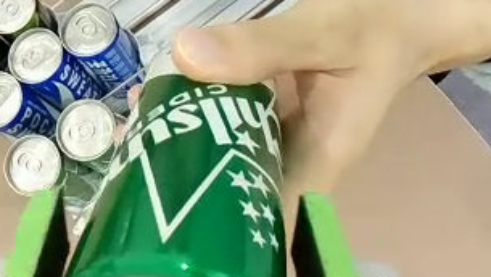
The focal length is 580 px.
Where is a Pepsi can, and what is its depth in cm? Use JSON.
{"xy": [4, 107], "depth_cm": 49.1}
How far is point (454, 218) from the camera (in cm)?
51.8
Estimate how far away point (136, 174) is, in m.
0.121
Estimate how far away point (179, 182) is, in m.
0.115
